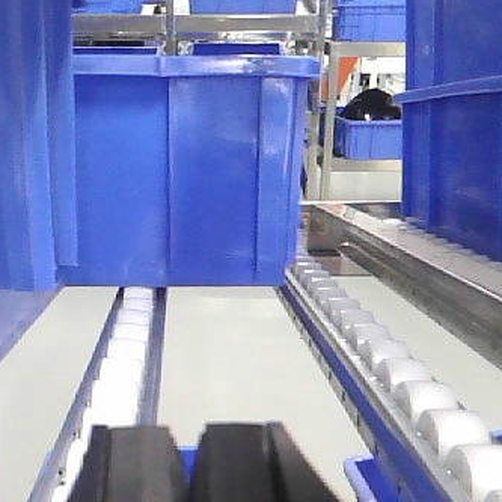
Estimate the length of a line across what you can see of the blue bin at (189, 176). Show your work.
Actual size: about 17.5 cm
Endpoints: (187, 284), (192, 56)
Size in the image = sqrt((192 - 187)^2 + (284 - 56)^2) = 228 px
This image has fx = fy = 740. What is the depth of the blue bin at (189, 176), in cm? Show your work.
Distance from the camera = focal length * actual size / size in the image = 740 * 17.5 / 228 = 56.8 cm
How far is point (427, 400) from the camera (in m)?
0.387
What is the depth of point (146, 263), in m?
0.586
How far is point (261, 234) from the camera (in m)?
0.586
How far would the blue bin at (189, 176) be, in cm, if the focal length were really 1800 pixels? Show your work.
Distance from the camera = focal length * actual size / size in the image = 1800 * 17.5 / 228 = 138.2 cm
